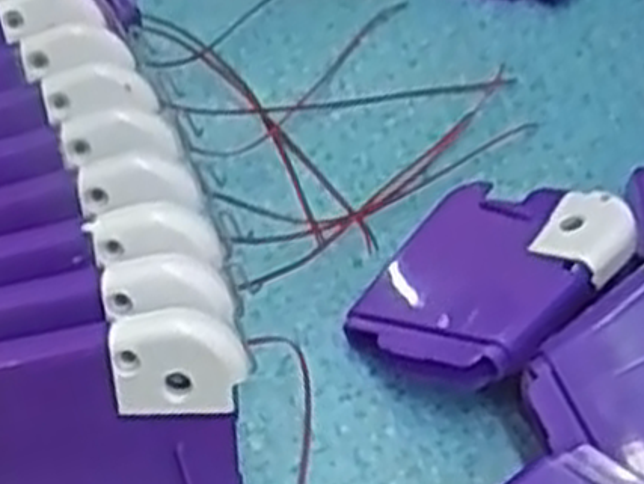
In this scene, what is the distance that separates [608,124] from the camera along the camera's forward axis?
1.180ft

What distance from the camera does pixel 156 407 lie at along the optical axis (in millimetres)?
243

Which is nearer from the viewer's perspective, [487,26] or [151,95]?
[151,95]

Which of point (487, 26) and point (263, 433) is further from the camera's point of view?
point (487, 26)

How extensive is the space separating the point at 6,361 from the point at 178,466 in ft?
0.137

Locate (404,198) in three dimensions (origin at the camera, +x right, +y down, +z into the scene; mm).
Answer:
(22, -12, 332)

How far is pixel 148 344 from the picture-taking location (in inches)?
9.37

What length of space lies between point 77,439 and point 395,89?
0.165 metres

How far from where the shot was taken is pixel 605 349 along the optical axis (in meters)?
0.267

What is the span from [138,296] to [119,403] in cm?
2.3

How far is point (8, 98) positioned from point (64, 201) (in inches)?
1.72

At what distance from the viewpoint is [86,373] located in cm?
23.9

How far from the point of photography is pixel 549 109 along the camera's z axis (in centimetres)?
36.1

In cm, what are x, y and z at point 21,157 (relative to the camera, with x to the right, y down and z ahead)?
(-7.0, -2.0, 28.1)

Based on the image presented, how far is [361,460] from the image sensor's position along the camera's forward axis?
27.8 centimetres

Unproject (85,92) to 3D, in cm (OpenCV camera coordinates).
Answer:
(-5.8, -3.6, 29.5)

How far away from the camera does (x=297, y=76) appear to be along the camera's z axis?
0.368 meters

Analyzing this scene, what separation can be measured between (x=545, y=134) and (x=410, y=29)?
5.9cm

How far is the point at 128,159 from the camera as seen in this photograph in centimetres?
27.8

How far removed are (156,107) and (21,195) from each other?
45 millimetres
